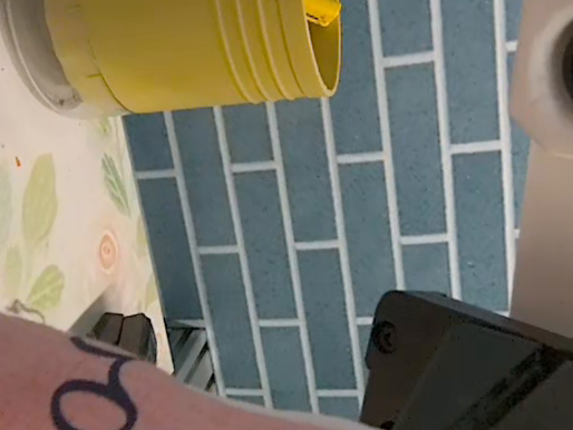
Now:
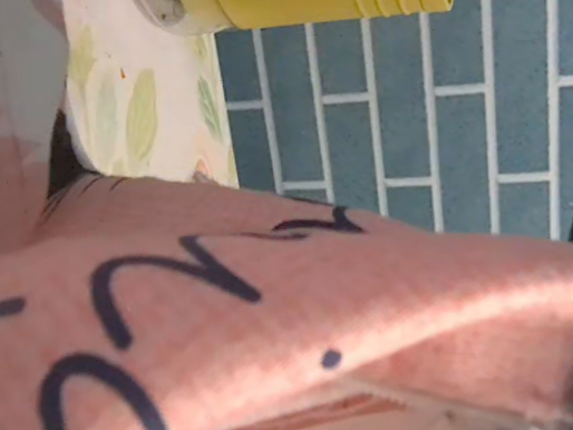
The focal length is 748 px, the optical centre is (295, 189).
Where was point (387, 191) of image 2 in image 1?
[297, 254]
